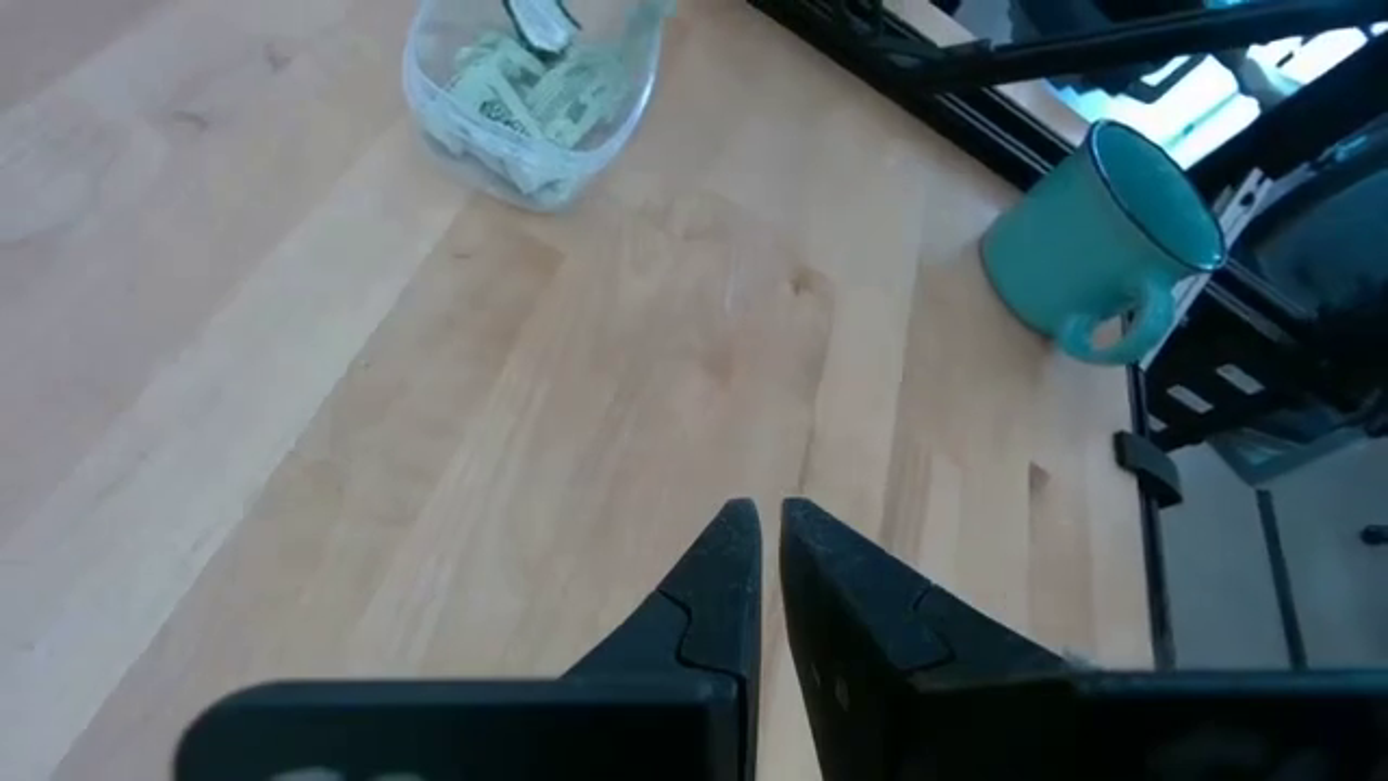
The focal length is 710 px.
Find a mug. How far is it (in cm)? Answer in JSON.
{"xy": [1111, 231], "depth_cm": 39.2}
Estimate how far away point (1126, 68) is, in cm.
46.1
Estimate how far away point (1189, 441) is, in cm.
68.0
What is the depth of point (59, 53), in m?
0.255
